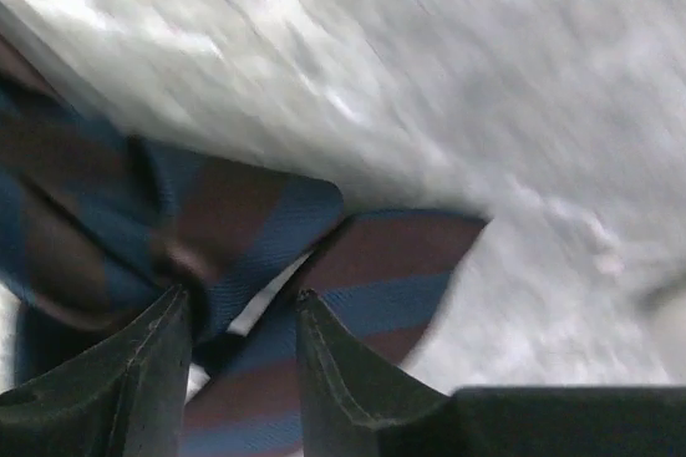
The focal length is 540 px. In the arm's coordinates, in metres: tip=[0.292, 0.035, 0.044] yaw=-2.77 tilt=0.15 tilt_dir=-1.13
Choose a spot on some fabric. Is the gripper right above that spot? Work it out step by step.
Fabric: pixel (97, 216)
Going straight down, the gripper lands at: (244, 280)
Gap right in the image: about -0.044 m
Gap up in the image: about 0.011 m
Image right, in the arm's axes = (cos(yaw), sin(yaw)) = (cos(-2.77), sin(-2.77)) = (-0.932, -0.363)
Image up, in the arm's axes = (-sin(yaw), cos(yaw)) = (0.363, -0.932)
Move = gap right * image right + gap up * image up = -0.044 * (-0.932, -0.363) + 0.011 * (0.363, -0.932) = (0.045, 0.006) m
Target = tip + move = (0.292, 0.035) + (0.045, 0.006) = (0.337, 0.041) m
Length of the move = sqrt(0.045^2 + 0.006^2) = 0.045 m
Lined up (within 0.02 m)? 0.045 >= 0.02, so no
